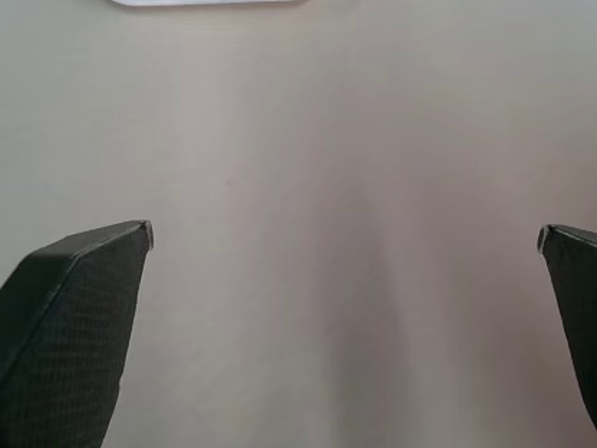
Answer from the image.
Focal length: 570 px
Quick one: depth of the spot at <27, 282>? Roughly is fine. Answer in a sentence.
The spot at <27, 282> sits about 68 millimetres away.
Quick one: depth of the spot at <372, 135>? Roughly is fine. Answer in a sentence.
The spot at <372, 135> sits about 181 millimetres away.
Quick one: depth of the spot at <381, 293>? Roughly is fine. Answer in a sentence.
The spot at <381, 293> sits about 150 millimetres away.
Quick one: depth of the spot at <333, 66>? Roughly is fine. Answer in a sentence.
The spot at <333, 66> sits about 196 millimetres away.
